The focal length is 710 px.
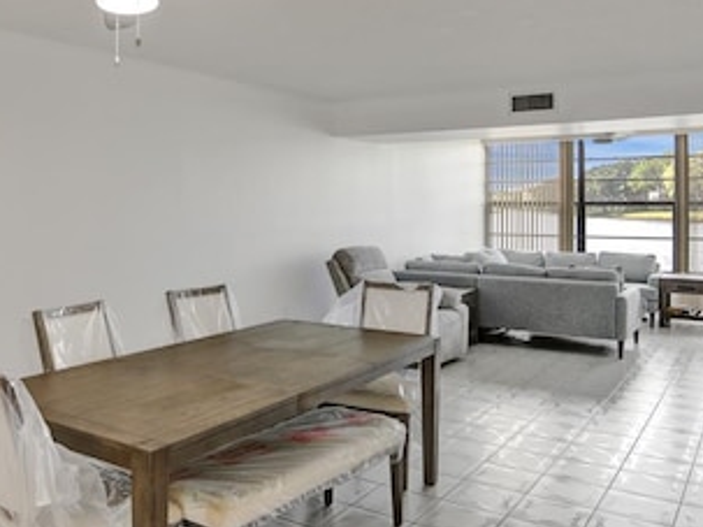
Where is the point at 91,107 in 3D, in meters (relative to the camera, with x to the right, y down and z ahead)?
(-1.63, -0.97, 4.19)

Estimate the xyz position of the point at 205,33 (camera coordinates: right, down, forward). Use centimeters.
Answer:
(-84, -131, 388)

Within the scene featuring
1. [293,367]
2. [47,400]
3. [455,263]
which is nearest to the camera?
[47,400]

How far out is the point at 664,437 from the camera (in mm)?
4556

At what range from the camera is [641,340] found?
25.3 feet

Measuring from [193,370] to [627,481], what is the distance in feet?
7.48

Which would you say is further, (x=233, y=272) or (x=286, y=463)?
(x=233, y=272)

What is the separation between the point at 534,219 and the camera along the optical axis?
1045 centimetres

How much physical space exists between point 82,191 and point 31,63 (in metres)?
0.82

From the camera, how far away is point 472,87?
19.3ft

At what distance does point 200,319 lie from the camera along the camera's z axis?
3.66 metres

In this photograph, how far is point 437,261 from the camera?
7919 millimetres

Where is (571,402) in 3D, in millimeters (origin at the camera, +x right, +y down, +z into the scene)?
(1459, 933, 5268)

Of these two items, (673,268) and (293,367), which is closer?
(293,367)

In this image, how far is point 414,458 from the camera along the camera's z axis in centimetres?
396

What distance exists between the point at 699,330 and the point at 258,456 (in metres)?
6.98

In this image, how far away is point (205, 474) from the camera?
244 cm

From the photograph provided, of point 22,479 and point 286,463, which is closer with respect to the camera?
point 22,479

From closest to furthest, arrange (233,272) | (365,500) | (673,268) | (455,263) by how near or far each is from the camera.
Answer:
(365,500) < (233,272) < (455,263) < (673,268)

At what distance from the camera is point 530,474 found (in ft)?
12.6

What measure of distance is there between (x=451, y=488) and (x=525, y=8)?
2.36 meters

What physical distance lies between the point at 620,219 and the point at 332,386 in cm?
801

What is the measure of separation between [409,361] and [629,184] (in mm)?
7369
